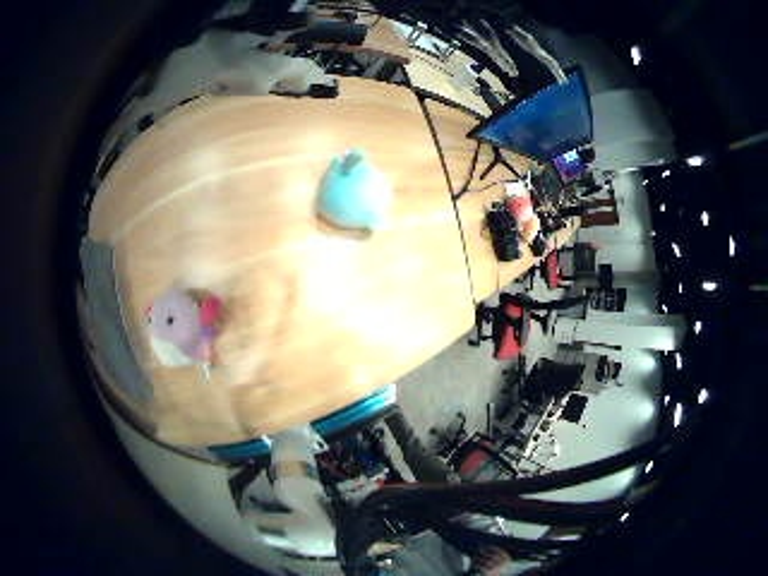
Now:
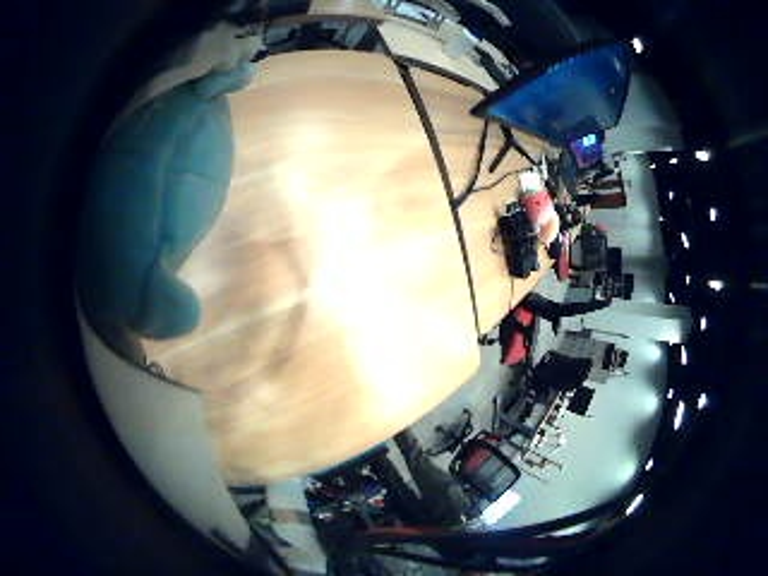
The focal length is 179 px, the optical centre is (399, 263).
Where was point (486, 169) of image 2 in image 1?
[477, 177]
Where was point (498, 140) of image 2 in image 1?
[488, 156]
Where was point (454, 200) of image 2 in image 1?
[454, 195]
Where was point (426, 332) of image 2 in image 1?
[435, 278]
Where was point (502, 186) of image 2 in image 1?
[491, 190]
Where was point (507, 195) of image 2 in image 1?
[495, 198]
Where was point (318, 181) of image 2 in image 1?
[373, 167]
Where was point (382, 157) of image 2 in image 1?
[410, 160]
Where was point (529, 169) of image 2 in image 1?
[514, 180]
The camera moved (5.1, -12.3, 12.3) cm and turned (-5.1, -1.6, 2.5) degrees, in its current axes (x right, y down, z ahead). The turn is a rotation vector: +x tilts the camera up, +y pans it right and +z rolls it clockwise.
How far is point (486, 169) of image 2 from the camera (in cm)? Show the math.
Same point in image 1: (477, 177)
Lens distortion: too large to triangulate
Depth by eye ≈ 43.5 cm
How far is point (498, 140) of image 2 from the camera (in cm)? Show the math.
Same point in image 1: (488, 156)
Lens distortion: too large to triangulate
Depth by eye ≈ 47.6 cm
